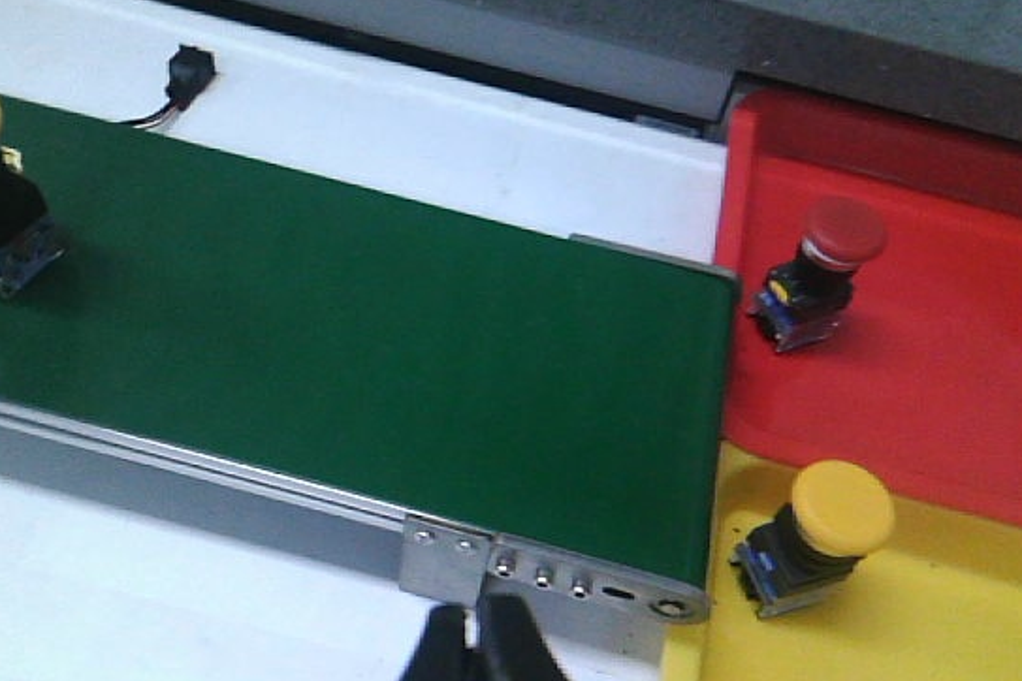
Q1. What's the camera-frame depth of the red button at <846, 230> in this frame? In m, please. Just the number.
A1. 0.417

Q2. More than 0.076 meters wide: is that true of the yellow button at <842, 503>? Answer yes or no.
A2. No.

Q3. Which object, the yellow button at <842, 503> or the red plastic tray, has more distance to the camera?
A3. red plastic tray

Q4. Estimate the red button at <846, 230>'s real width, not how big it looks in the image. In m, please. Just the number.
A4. 0.035

